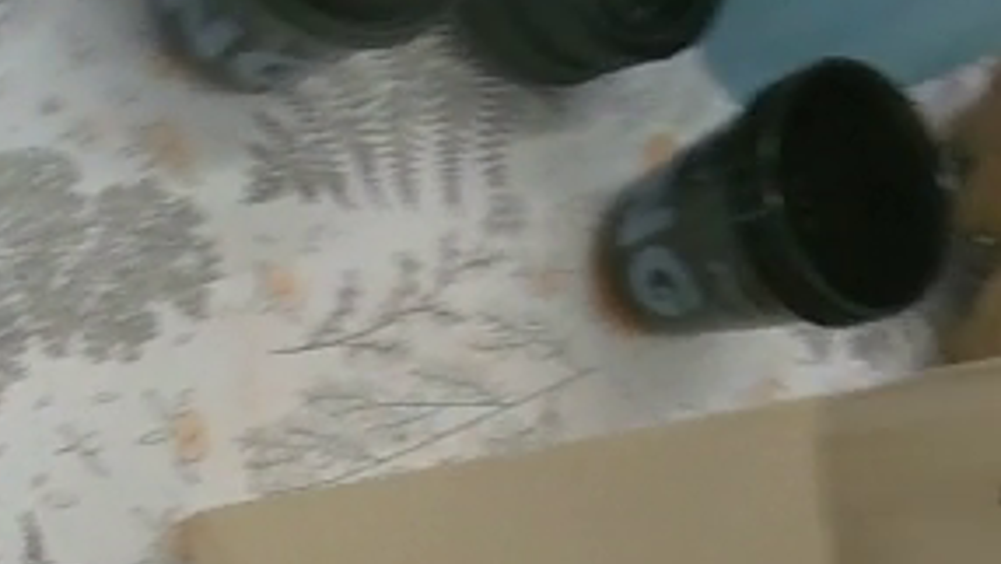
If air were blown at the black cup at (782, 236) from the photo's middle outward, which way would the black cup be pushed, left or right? right
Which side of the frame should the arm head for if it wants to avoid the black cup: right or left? left
